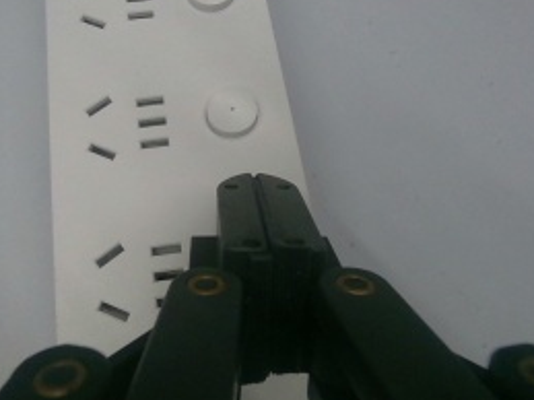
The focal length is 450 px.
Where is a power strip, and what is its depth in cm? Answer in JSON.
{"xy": [172, 114], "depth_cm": 12.2}
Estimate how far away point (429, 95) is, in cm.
16.1
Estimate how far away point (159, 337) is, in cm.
5.8
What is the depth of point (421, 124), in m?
0.157
